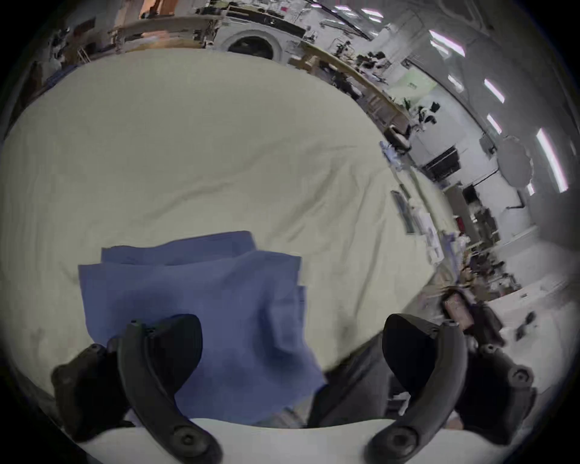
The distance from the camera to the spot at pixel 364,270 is 27.1 centimeters.
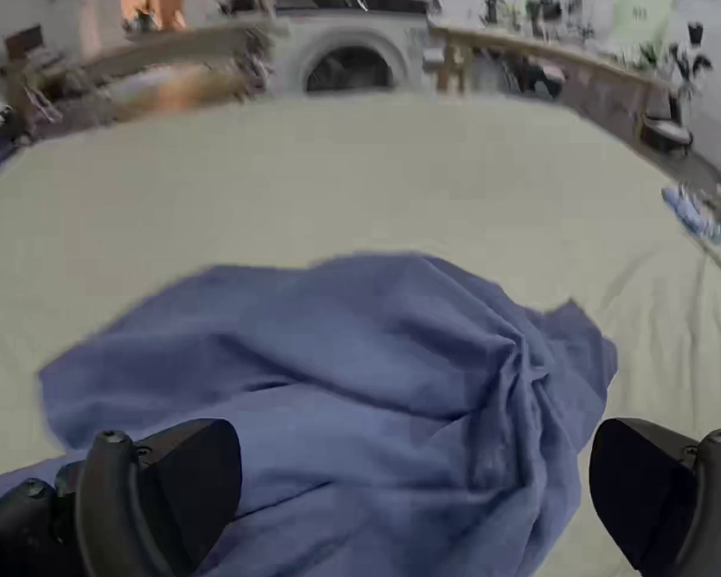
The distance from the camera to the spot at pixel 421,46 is 104.6 centimeters.
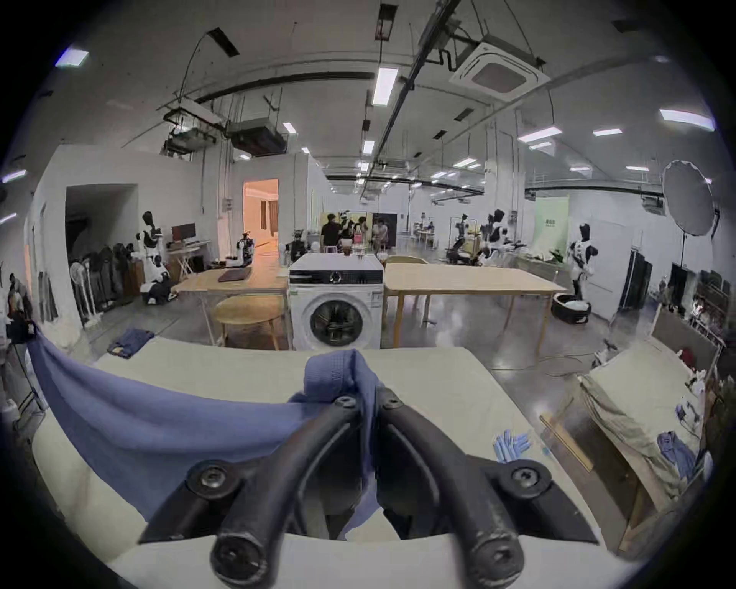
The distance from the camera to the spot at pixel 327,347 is 141.8 centimeters.
